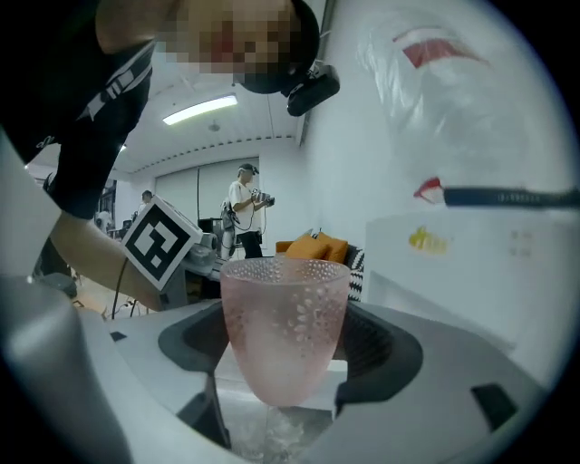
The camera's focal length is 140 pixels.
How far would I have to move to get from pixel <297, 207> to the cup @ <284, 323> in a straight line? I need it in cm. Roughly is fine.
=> 289 cm
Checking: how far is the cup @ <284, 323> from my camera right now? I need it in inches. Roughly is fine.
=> 2 in
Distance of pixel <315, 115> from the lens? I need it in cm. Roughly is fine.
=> 163 cm
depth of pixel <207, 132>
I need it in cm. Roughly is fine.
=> 226 cm
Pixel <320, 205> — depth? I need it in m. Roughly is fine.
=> 1.88 m
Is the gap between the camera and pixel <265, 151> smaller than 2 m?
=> No
